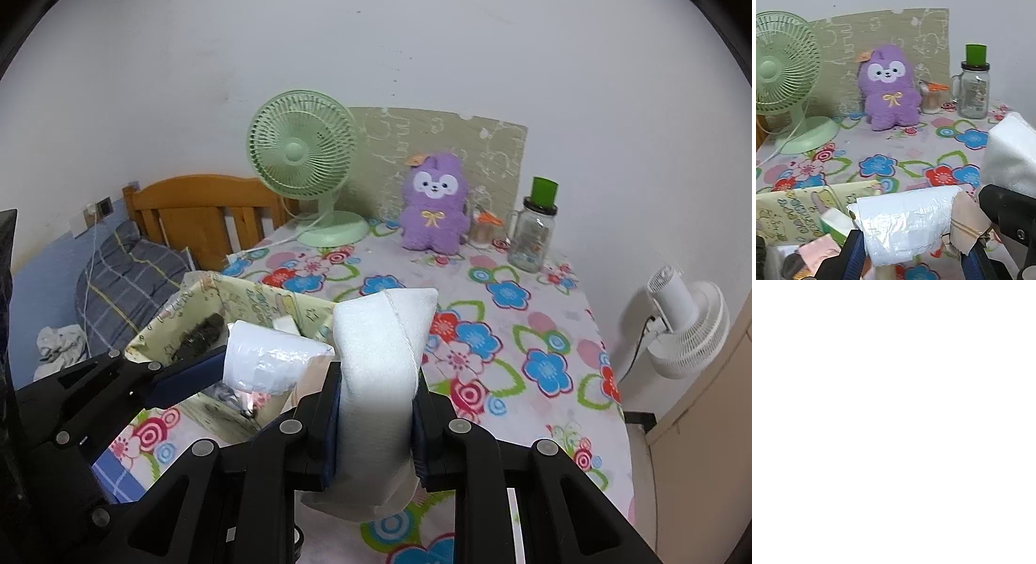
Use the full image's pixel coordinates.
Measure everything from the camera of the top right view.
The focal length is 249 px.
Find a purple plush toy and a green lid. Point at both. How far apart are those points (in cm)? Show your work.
Purple plush toy: pixel (893, 93), depth ≈ 56.0 cm
Green lid: pixel (975, 55), depth ≈ 52.9 cm
Difference in the image plane ≈ 21.7 cm
Depth difference = 56.0 - 52.9 = 3.1 cm
Distance = √(difference in the image plane² + depth difference²) = √(21.7² + 3.1²) = 21.9 cm
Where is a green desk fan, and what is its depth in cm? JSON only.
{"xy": [772, 72], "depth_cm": 38.1}
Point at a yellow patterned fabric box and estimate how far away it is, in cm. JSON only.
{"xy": [775, 218], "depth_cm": 27.3}
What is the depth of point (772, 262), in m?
0.25
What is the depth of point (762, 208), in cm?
26.5
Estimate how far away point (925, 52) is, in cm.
63.5
